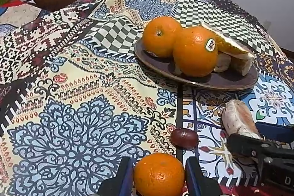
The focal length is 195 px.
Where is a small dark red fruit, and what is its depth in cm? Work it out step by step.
Position in the image: (183, 137)
Opposite edges: (170, 134), (198, 143)
Size in pixels = √((198 - 170)² + (143 - 134)²) = 29 px
Actual size ≈ 2.8 cm
Distance = focal length · actual size / size in pixels = 195 · 2.8 / 29 = 18.8 cm
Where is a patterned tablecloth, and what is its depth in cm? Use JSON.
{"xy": [65, 112], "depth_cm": 17.6}
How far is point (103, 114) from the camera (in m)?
0.185
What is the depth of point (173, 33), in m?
0.252
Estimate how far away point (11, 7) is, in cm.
60.5
